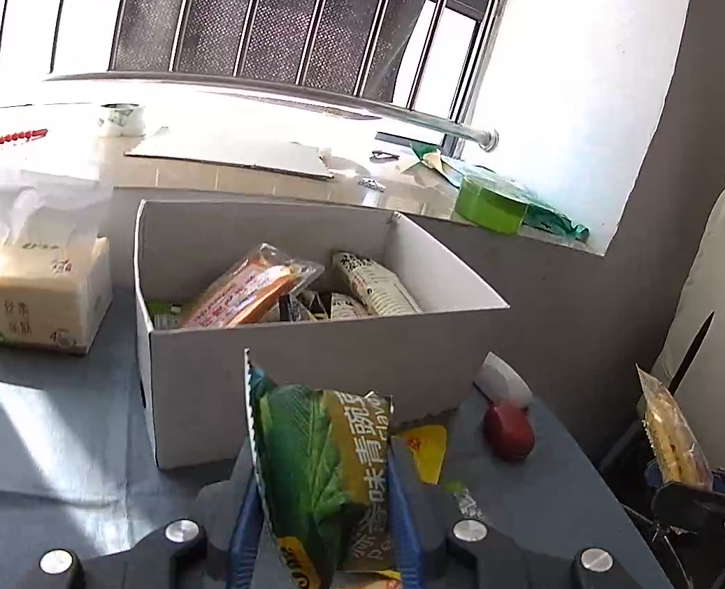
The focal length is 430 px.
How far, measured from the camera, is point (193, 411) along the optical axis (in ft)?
0.795

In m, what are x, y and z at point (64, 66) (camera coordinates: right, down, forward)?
(-0.550, -0.462, 0.592)

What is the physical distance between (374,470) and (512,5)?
1186 millimetres

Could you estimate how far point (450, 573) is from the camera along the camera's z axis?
0.225ft

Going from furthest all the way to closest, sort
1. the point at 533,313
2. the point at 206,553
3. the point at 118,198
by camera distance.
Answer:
the point at 533,313, the point at 118,198, the point at 206,553

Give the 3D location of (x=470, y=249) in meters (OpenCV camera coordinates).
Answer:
(0.150, -0.063, 0.584)

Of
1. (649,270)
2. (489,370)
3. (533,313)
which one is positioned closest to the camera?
(489,370)

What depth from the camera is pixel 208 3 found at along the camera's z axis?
0.648 m

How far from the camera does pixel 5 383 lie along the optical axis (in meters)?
0.261

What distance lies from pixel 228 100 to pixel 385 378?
2.297 feet

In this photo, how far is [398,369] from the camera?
1.043 ft

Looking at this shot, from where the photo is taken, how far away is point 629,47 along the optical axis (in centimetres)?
60.8

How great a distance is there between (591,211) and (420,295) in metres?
0.500

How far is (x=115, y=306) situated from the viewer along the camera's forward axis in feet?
1.295

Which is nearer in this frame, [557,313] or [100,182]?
[100,182]

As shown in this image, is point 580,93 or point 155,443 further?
point 580,93

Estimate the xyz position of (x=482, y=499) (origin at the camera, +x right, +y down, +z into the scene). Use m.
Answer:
(0.102, 0.165, 0.315)

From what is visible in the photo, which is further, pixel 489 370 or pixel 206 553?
pixel 489 370

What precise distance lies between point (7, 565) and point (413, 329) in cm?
31.6

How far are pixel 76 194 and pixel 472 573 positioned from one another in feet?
1.289

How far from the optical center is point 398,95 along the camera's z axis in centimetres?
90.4

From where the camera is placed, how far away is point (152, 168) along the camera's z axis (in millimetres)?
447

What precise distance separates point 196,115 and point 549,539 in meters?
0.851
